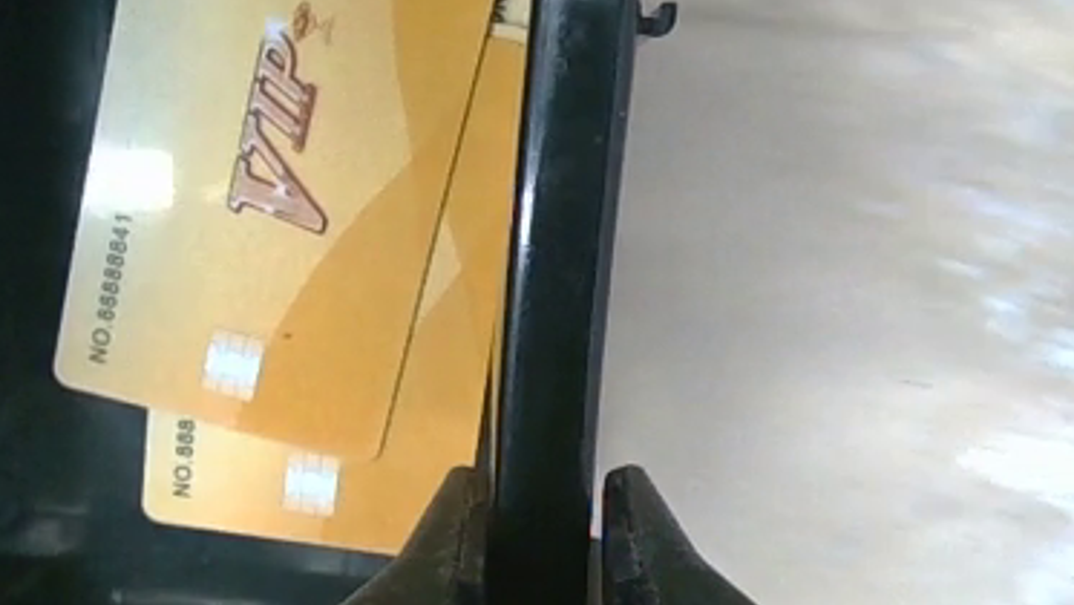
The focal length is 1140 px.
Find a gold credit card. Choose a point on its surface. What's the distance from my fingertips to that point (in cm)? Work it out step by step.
Where the fingertips would meet: pixel (551, 492), depth: about 15.0 cm
Gold credit card: pixel (300, 18), depth: about 16.9 cm
Ahead = object depth - fingertip depth = 16.9 - 15.0 = 1.9 cm
Right of the fingertips: about -3.8 cm
Down from the fingertips: about -6.9 cm
Distance = sqrt(ahead^2 + right^2 + down^2) = sqrt(1.9^2 + (-3.8)^2 + (-6.9)^2) = 8.1 cm
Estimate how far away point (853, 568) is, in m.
0.204
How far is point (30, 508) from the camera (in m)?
0.196
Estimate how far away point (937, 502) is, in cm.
20.0
